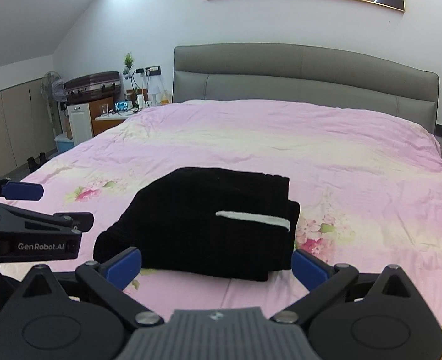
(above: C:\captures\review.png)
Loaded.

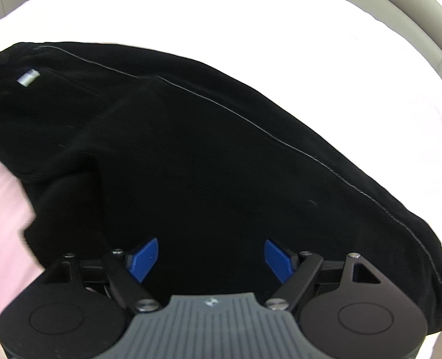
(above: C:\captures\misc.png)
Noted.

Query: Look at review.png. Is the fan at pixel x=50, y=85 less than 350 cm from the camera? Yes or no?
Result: yes
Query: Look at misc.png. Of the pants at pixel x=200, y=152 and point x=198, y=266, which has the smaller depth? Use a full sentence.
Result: Looking at the pants at pixel x=200, y=152 and point x=198, y=266, the camera sits closer to point x=198, y=266.
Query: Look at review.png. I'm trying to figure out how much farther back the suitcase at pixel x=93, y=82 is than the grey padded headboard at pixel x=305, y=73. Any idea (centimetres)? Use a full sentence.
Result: Compared with the grey padded headboard at pixel x=305, y=73, the suitcase at pixel x=93, y=82 is farther from the lens by 47 cm.
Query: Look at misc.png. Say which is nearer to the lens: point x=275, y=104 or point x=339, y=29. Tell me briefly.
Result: Depth-wise, of point x=275, y=104 and point x=339, y=29, the nearer is point x=275, y=104.
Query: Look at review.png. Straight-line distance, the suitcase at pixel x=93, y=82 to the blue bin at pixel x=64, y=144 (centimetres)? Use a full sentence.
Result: The distance from the suitcase at pixel x=93, y=82 to the blue bin at pixel x=64, y=144 is 95 cm.
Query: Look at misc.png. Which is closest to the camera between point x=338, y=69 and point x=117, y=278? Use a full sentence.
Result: Between point x=117, y=278 and point x=338, y=69, the nearer to the camera turns out to be point x=117, y=278.
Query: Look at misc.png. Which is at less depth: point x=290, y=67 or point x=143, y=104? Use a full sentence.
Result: In the comparison between point x=290, y=67 and point x=143, y=104, the closer to the camera is point x=143, y=104.
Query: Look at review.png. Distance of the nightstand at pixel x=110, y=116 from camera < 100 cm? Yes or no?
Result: no
